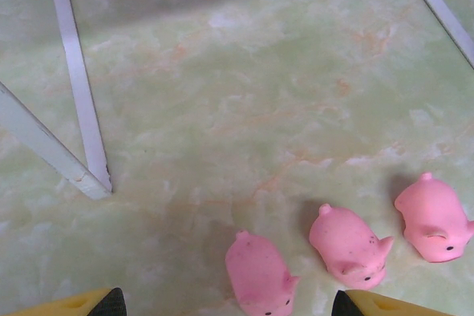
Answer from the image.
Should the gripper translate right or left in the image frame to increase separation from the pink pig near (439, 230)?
left

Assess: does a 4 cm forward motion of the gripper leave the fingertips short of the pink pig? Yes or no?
Yes

